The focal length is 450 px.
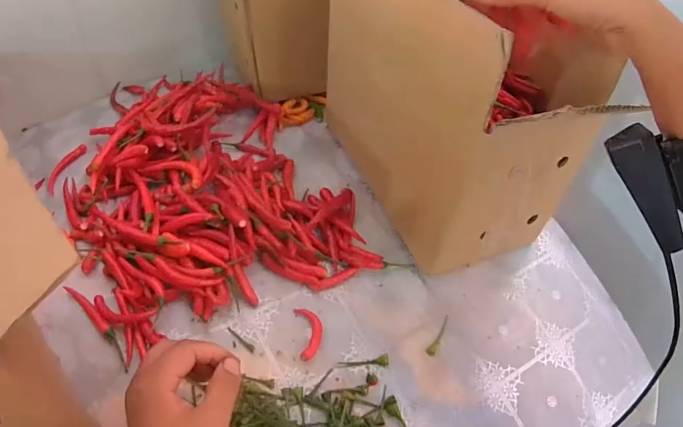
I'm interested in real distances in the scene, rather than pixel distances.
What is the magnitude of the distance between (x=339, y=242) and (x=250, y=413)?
18.9 centimetres

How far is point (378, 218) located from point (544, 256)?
19.7cm

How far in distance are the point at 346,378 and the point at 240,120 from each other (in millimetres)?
372

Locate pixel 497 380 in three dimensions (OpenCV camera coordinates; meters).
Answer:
(0.148, 0.146, 0.376)

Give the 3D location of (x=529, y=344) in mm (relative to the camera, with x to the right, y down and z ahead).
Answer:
(189, 119, 404)

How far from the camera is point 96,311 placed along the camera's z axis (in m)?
0.38

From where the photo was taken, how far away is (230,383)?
0.28 metres

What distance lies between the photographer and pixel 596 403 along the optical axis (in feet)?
1.21

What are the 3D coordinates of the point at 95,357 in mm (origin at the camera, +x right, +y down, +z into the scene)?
(-228, 128, 358)

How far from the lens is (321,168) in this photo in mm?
533

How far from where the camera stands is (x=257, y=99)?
1.936 feet

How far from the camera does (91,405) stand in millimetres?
328

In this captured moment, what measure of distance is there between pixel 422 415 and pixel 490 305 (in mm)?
135

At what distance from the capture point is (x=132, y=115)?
52.3 centimetres

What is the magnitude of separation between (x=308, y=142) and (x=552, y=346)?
36.9cm

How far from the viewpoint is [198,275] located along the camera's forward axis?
398 mm

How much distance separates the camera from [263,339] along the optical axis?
389 millimetres
